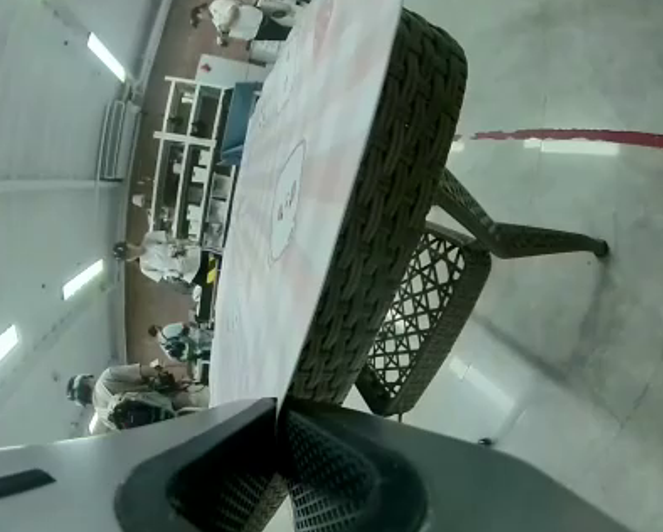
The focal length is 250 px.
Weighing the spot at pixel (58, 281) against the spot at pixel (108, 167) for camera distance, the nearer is the spot at pixel (58, 281).
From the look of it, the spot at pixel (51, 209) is 2.06m from the camera.
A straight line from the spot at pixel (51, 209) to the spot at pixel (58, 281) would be 1.12m long.
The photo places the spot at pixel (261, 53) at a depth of 3.97m.
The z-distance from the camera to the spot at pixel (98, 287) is 3.64m.
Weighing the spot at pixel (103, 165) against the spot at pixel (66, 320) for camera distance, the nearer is the spot at pixel (66, 320).
